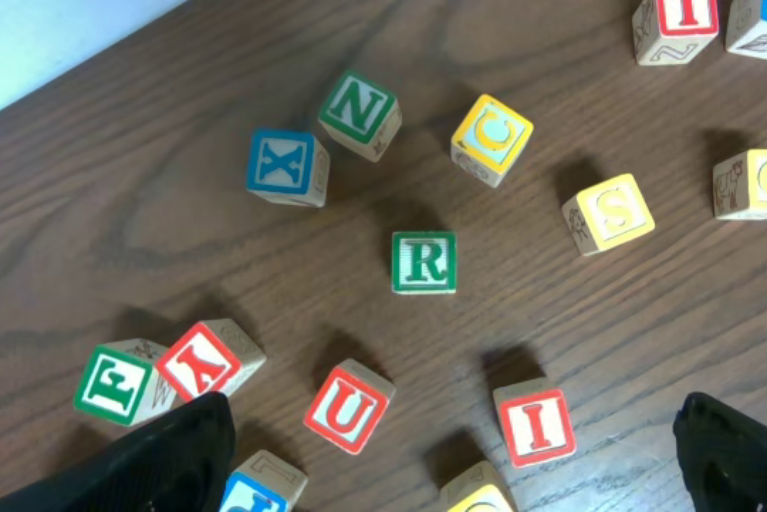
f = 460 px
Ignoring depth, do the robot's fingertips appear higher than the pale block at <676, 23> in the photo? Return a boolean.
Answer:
False.
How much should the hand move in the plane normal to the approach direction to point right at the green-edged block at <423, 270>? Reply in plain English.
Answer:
The sideways and vertical offset from the gripper's axis to the green-edged block at <423, 270> is 1.2 centimetres to the left and 2.8 centimetres down.
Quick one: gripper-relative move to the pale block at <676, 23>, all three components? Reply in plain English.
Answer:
Move the gripper 11.2 centimetres to the right, 7.6 centimetres up and 18.2 centimetres forward.
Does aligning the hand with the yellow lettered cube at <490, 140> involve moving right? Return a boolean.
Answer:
true
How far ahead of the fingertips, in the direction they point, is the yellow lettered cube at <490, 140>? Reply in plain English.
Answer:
Approx. 15.1 centimetres.
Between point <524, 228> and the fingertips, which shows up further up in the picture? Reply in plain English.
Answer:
Point <524, 228> is further up in the picture.
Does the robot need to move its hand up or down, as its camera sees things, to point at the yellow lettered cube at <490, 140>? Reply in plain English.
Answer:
Up from the camera's view.
